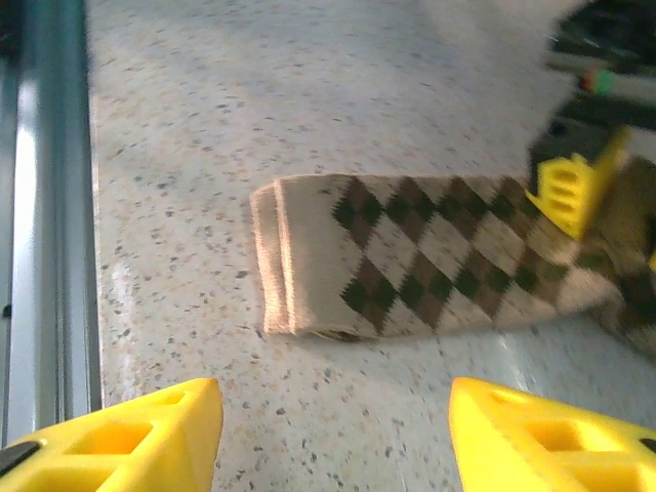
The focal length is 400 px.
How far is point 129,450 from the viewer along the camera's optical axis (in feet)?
0.241

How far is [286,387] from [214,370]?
0.101 feet

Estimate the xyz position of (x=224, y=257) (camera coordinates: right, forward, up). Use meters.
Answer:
(-0.049, 0.187, -0.004)

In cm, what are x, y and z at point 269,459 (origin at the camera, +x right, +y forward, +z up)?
(-2.4, 15.5, -8.1)

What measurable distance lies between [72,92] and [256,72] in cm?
10.2

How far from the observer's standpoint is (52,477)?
0.193 ft

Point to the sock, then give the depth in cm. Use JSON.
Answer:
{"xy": [411, 256], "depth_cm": 19.2}

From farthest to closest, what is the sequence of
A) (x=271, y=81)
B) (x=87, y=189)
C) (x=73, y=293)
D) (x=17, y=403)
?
(x=271, y=81) > (x=87, y=189) > (x=73, y=293) > (x=17, y=403)

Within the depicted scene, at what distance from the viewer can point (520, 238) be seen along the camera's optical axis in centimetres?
19.9

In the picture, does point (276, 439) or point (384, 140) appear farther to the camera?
point (384, 140)

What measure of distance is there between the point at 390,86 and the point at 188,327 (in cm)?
17.5

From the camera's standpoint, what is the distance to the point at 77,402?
157 mm

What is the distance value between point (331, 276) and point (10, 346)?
0.448ft

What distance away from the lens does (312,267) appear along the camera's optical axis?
18.6 centimetres

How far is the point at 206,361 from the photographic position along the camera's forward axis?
0.168m

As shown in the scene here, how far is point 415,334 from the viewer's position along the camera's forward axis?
179 mm

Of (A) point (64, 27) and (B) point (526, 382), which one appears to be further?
(A) point (64, 27)

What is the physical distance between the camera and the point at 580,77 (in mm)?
140
